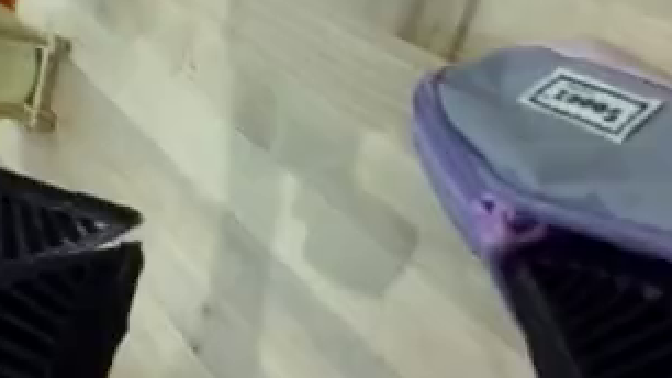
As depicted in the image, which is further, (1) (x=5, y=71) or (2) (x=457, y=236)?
(1) (x=5, y=71)

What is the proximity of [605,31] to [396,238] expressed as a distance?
0.436 feet

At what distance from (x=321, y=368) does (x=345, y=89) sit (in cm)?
14.4

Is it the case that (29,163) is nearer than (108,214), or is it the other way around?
(108,214)

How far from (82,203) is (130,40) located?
0.35 metres

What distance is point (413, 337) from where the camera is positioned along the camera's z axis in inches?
14.44

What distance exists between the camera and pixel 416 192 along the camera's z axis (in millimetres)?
373

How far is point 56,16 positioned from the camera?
0.72m

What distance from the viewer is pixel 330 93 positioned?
0.43 metres

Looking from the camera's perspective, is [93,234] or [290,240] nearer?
[93,234]

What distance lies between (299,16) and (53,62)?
1.146 feet

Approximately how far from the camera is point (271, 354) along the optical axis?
0.45 m

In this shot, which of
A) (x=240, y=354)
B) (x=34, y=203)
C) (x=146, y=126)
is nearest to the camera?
(x=34, y=203)

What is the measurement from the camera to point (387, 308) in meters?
0.38

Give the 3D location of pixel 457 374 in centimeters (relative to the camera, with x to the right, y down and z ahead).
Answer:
(5.2, 8.0, 34.6)

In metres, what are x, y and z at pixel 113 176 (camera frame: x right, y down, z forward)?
(-0.171, -0.009, 0.611)

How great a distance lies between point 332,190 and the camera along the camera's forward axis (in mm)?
418

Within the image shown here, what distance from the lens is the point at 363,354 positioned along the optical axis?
39.1cm

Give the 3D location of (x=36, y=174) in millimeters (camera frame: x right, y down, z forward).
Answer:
(-274, -13, 728)

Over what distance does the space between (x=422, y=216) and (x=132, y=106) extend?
0.31 meters

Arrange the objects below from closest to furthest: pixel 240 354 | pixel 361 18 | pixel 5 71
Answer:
1. pixel 361 18
2. pixel 240 354
3. pixel 5 71

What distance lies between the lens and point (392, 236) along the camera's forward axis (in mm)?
382

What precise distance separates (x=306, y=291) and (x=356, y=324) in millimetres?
42
